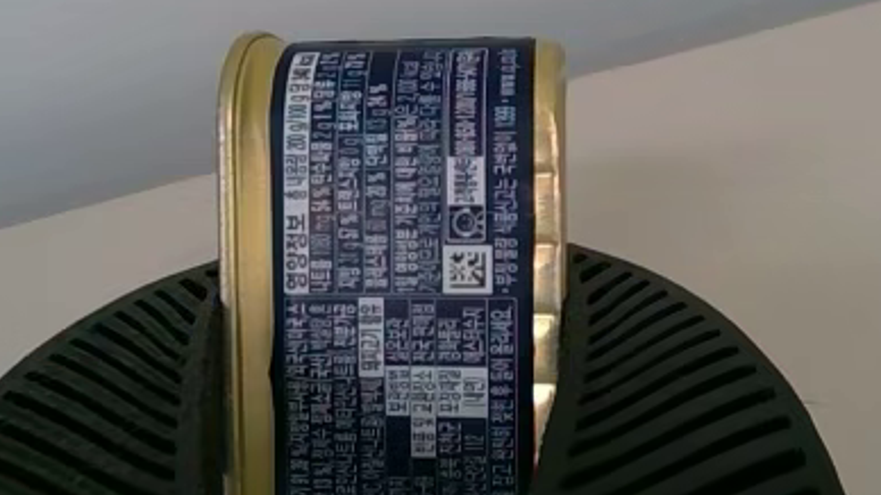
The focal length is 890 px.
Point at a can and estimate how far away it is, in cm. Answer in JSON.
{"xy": [391, 223], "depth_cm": 11.4}
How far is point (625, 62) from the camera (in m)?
0.35
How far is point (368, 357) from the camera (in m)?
0.12
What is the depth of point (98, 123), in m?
0.36
